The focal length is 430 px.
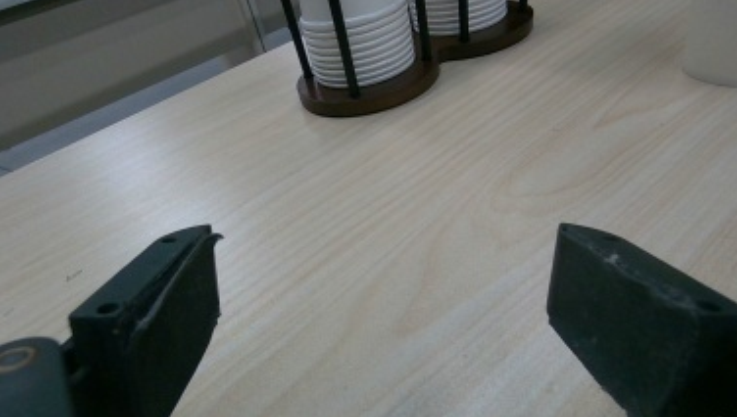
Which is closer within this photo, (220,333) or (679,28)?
(220,333)

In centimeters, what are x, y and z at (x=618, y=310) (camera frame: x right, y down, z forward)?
(4.4, 1.8, 7.5)

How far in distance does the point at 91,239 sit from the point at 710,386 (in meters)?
0.261

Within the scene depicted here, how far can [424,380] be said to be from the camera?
133 mm

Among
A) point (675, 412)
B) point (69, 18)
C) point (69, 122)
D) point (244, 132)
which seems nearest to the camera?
point (675, 412)

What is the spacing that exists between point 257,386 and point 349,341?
0.034 m

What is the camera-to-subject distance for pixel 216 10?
1.506 metres

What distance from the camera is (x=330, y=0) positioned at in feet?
0.804

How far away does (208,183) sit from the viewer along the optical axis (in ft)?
0.826

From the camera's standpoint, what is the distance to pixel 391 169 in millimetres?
230

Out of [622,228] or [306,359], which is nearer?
[306,359]

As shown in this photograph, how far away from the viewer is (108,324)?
5.9cm

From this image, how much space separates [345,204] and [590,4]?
306 mm

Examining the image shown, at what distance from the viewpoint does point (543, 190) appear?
0.636 feet

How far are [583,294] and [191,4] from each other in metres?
1.674

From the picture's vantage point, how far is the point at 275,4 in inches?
63.41

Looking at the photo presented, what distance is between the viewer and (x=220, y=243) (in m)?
0.205

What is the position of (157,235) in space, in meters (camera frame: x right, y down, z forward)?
(-0.111, 0.014, 0.219)

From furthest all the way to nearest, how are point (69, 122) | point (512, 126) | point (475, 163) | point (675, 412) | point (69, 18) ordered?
point (69, 122)
point (69, 18)
point (512, 126)
point (475, 163)
point (675, 412)

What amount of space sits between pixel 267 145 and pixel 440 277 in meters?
0.160

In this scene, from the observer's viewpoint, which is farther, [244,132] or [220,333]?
[244,132]

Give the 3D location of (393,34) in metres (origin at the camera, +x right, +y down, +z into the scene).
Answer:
(0.016, -0.113, 0.278)

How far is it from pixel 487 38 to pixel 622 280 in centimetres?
28.5
